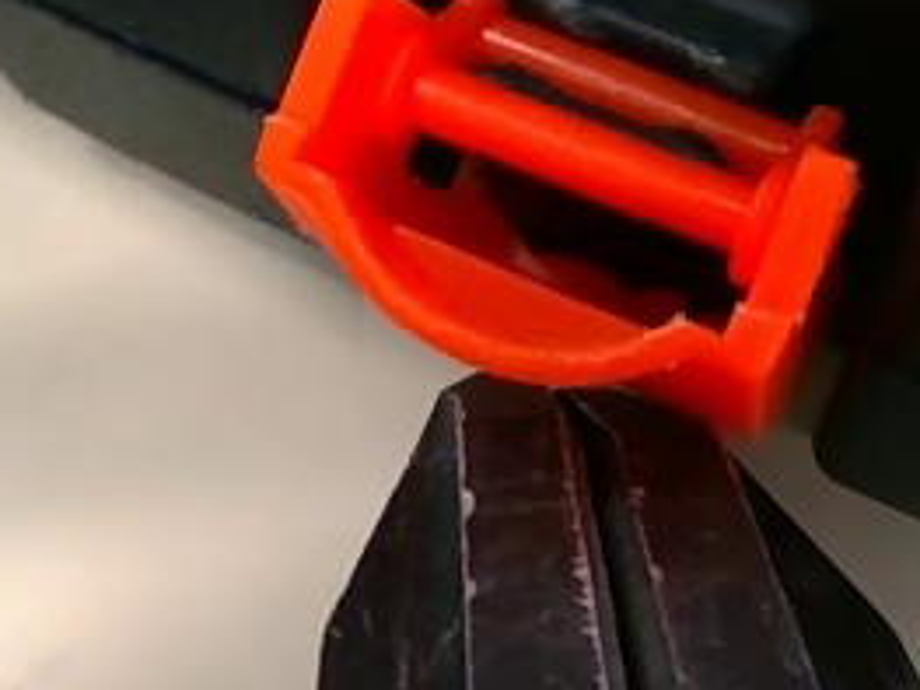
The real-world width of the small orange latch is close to 2 centimeters.
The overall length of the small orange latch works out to 3 centimeters.
